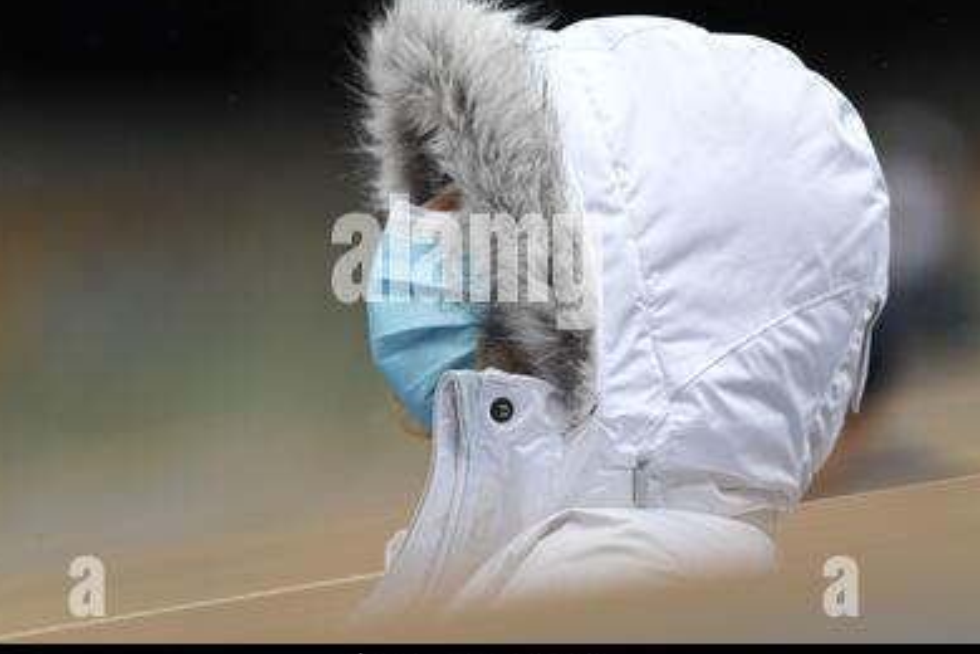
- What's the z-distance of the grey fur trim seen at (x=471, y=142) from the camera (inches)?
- 54.9 in from the camera.
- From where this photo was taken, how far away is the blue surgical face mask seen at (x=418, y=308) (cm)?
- Roughly 144.8 cm.
